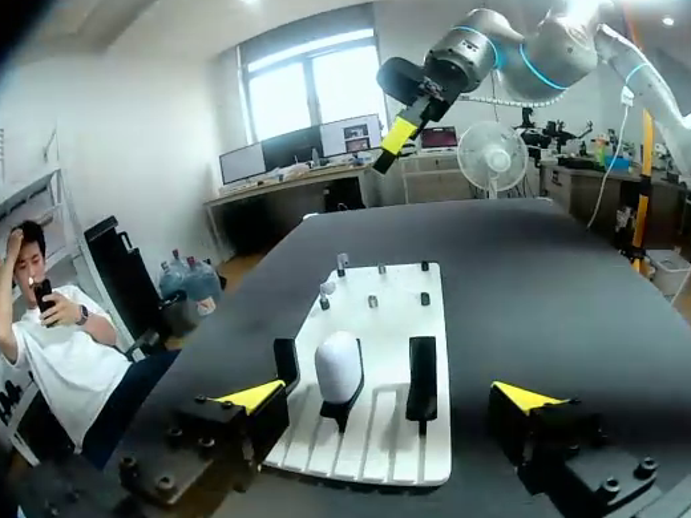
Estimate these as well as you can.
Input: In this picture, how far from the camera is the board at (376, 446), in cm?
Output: 16.0
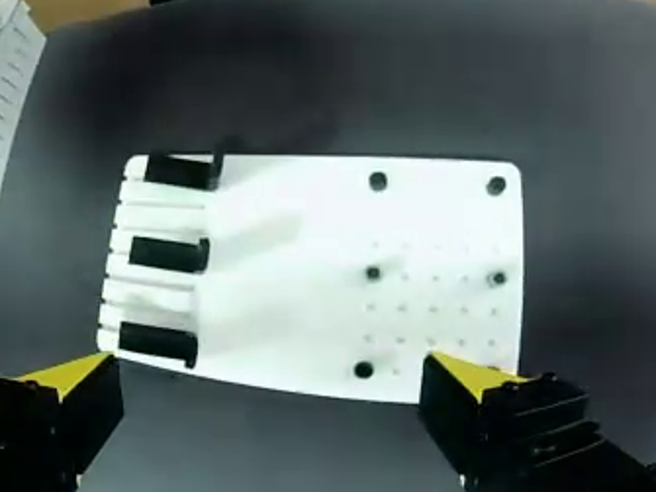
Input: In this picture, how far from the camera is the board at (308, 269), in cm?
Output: 27.0
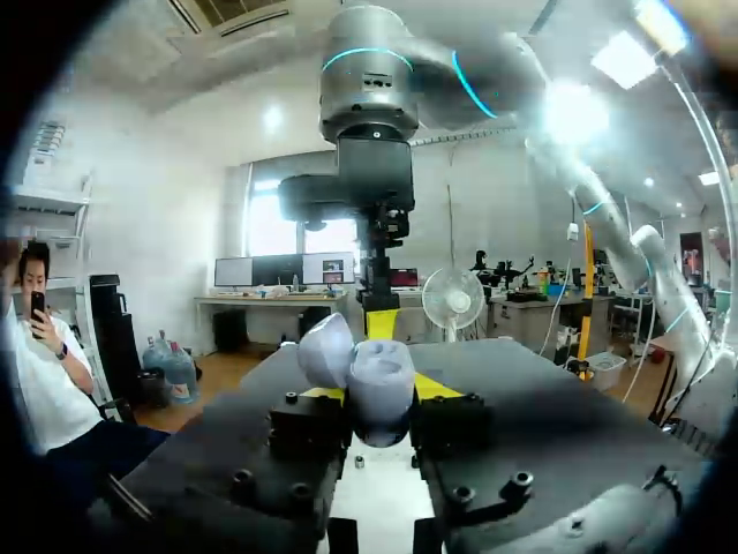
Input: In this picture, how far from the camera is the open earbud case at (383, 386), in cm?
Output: 9.0
